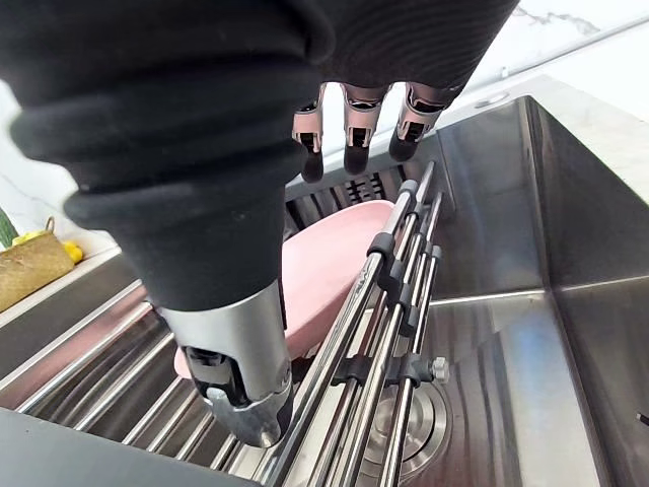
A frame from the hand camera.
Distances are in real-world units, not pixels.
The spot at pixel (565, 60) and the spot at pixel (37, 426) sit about 53 centimetres from each other.
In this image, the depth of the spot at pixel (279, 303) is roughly 7 centimetres.
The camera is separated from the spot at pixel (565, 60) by 35 centimetres.
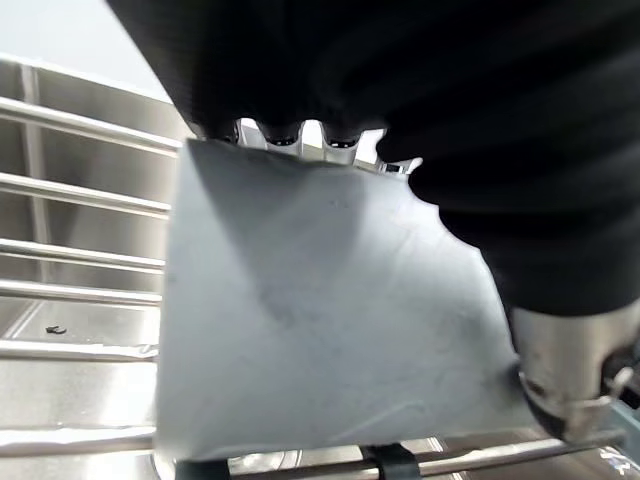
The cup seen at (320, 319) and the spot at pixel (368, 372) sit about 2 centimetres from each other.
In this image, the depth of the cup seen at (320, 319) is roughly 8 centimetres.
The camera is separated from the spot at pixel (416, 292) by 8 centimetres.
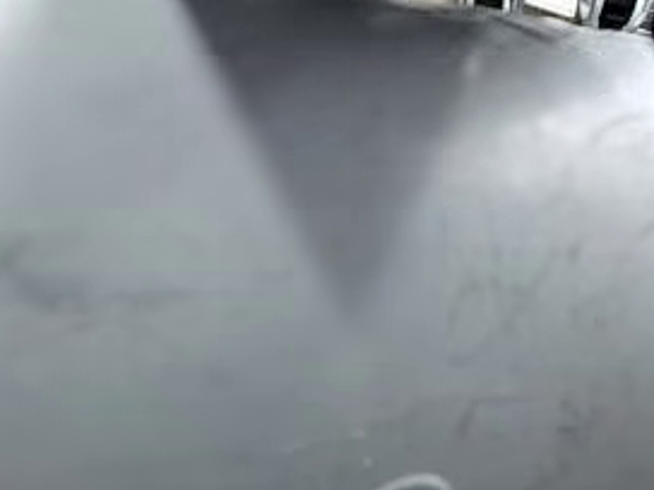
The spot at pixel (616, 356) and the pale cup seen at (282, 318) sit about 4 centimetres from each other.
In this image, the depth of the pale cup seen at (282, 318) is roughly 8 centimetres.
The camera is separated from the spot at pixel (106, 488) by 8 centimetres.
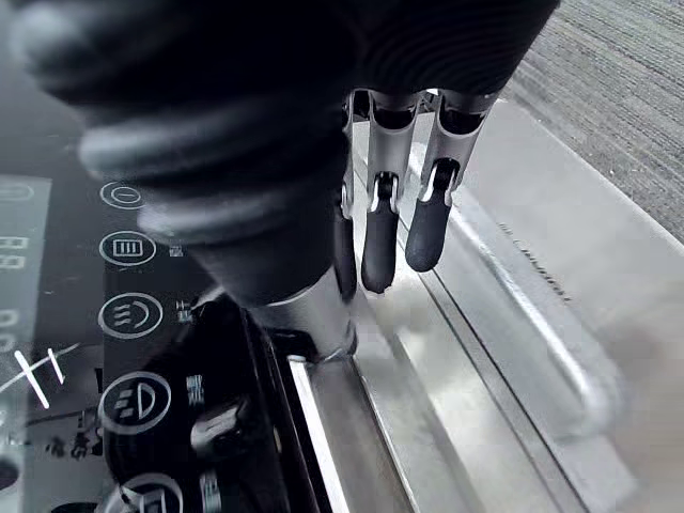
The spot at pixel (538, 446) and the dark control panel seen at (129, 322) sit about 13 centimetres from each other.
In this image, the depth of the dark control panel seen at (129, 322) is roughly 8 centimetres.
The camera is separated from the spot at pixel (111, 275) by 9 centimetres.
